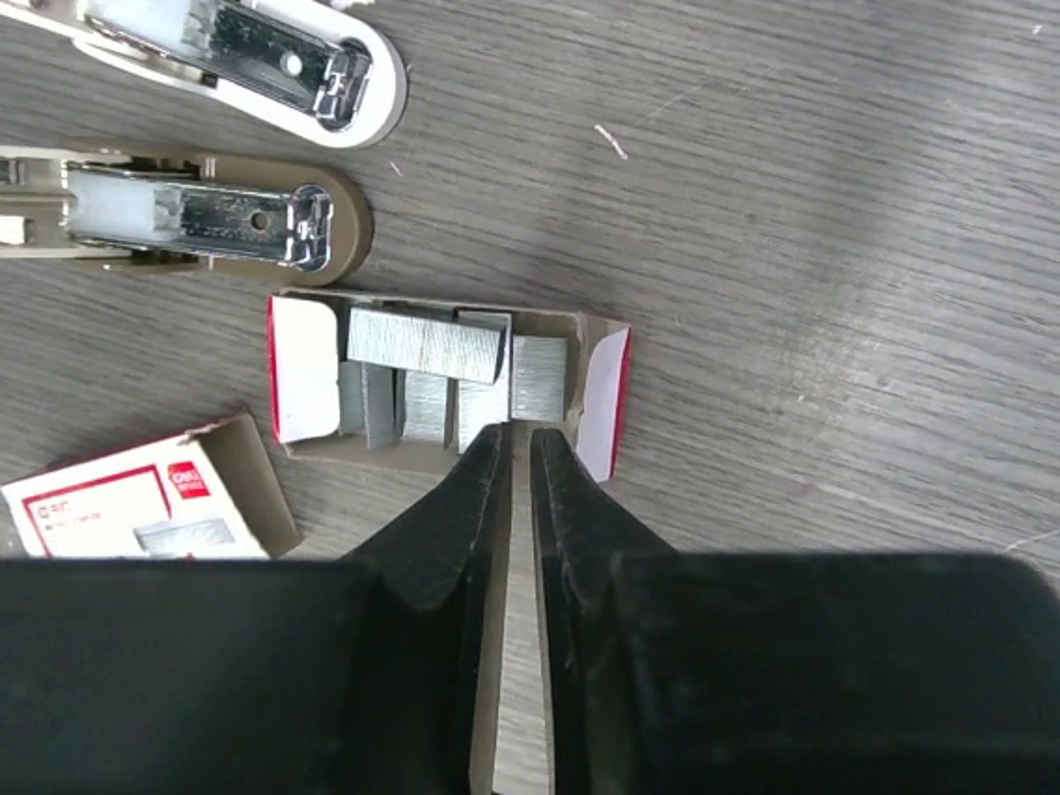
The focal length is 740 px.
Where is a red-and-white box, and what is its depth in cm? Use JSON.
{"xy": [195, 495], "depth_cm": 17.4}
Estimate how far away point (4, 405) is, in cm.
19.9
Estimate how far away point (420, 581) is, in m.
0.071
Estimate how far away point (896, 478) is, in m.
0.165
